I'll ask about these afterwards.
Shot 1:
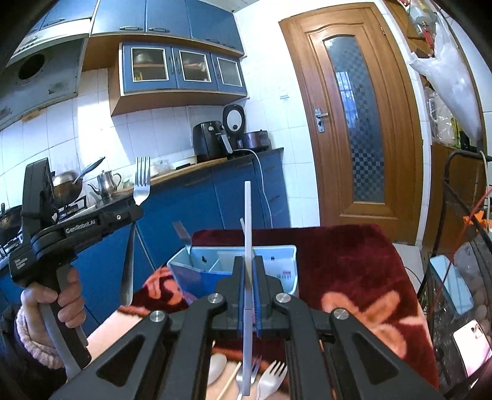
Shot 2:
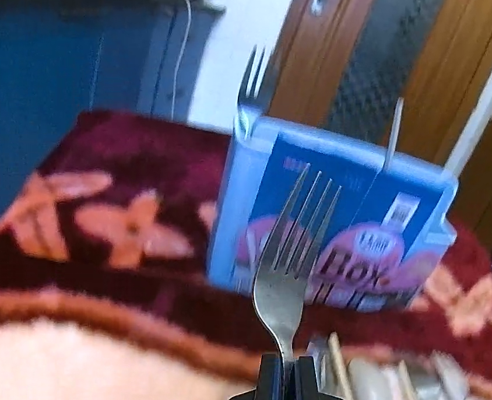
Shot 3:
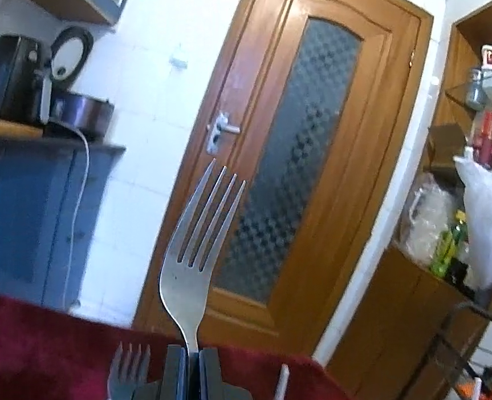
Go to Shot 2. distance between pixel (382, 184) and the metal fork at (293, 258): 11.0 cm.
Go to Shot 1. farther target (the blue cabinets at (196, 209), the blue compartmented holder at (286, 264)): The blue cabinets.
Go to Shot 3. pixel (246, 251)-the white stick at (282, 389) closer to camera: The white stick at (282, 389).
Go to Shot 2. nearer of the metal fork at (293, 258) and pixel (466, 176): The metal fork at (293, 258).
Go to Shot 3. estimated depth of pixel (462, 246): 99.2 cm.
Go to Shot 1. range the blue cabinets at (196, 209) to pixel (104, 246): 49.0 cm.
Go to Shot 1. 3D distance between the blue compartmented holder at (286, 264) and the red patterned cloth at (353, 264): 17.3 cm.
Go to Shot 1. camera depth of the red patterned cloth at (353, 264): 32.4 cm.
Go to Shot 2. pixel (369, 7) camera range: 125.2 cm.
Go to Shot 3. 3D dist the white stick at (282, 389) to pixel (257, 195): 125.4 cm.
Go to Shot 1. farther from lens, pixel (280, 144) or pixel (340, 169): Pixel (280, 144).
